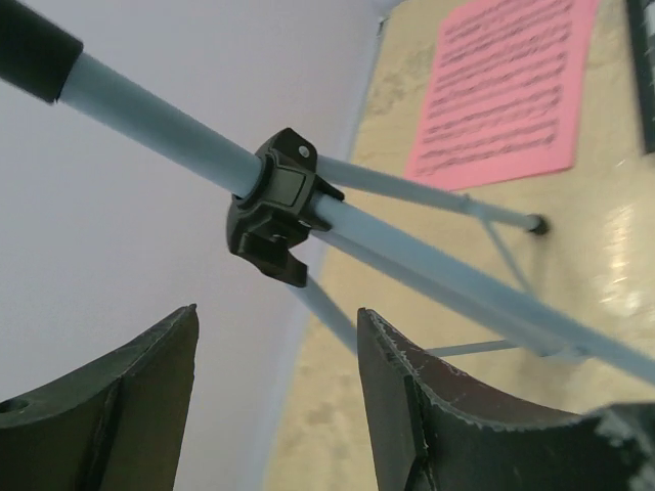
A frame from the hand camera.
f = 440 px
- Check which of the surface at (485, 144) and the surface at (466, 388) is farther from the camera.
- the surface at (485, 144)
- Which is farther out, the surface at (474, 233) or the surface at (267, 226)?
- the surface at (474, 233)
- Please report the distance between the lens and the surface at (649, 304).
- approx. 0.344 m
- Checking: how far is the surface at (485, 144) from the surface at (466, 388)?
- approx. 0.487 m
